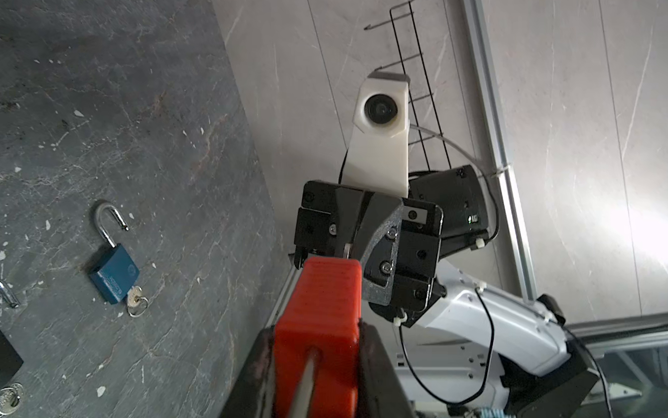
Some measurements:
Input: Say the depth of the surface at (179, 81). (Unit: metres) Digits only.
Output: 0.461
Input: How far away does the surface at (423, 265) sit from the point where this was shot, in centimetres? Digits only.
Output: 24.8
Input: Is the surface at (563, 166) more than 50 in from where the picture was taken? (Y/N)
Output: N.
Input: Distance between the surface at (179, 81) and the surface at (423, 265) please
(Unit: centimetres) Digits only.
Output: 41.5
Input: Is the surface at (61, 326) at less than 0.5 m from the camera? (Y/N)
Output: Y.
